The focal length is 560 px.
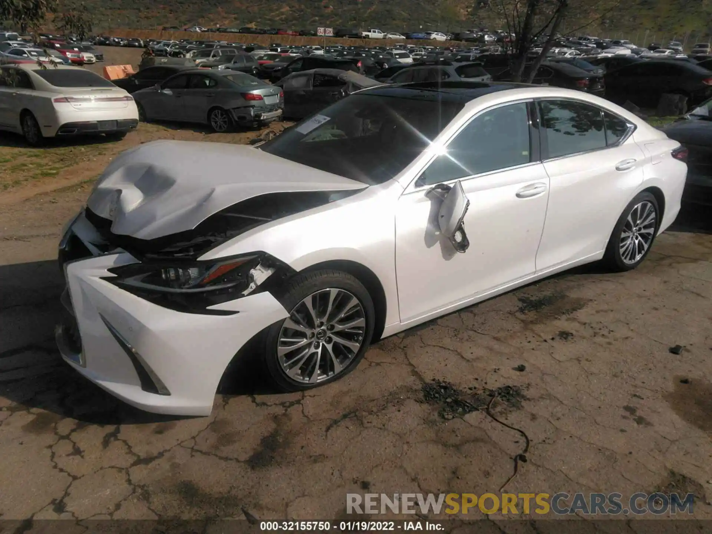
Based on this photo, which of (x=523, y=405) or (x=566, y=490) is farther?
(x=523, y=405)

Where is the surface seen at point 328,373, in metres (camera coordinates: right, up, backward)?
(-0.16, -0.62, -3.27)

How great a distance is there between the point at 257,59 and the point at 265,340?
29.5 meters

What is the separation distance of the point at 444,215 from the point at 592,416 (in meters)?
1.40

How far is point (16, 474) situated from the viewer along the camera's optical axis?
2600 millimetres

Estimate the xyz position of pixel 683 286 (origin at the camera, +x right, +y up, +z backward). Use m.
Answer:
(2.83, -0.17, -4.86)

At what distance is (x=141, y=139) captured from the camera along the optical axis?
1148 centimetres

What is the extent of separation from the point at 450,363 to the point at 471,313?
775 mm

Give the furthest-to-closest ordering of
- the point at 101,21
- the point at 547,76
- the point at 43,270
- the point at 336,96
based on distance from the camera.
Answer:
1. the point at 101,21
2. the point at 547,76
3. the point at 336,96
4. the point at 43,270

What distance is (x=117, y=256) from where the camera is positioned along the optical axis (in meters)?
2.85

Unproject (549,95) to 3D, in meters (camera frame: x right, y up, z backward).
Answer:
(1.43, 1.27, -4.17)

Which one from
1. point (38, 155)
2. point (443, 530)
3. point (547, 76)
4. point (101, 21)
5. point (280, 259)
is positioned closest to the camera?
point (443, 530)

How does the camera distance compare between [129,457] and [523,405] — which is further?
[523,405]

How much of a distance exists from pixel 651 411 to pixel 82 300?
3115 mm

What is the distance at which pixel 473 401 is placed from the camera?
323cm

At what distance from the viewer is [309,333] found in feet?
10.1

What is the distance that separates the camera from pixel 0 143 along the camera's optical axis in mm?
10297

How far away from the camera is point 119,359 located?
270 cm

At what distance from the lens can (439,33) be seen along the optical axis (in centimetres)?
6159

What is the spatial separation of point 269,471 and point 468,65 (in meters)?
14.1

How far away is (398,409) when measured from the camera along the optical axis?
314 cm

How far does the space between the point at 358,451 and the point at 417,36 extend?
64.8 meters

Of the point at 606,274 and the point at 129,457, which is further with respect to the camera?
the point at 606,274
